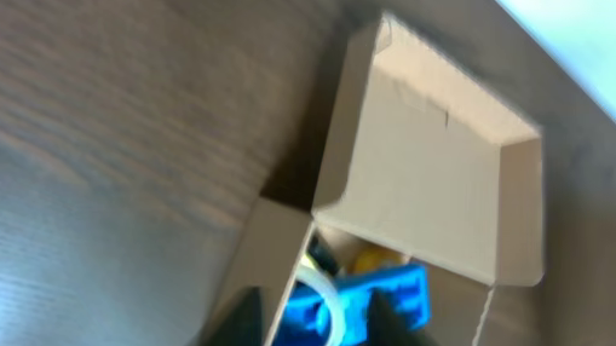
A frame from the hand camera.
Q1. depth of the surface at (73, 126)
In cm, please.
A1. 26.5 cm

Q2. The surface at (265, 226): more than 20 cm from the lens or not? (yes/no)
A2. yes

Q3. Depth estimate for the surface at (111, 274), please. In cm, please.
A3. 28.6 cm

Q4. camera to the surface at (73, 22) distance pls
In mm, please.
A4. 259 mm

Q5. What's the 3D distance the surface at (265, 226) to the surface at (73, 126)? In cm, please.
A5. 15.0 cm

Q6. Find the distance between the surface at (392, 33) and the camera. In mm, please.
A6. 271 mm

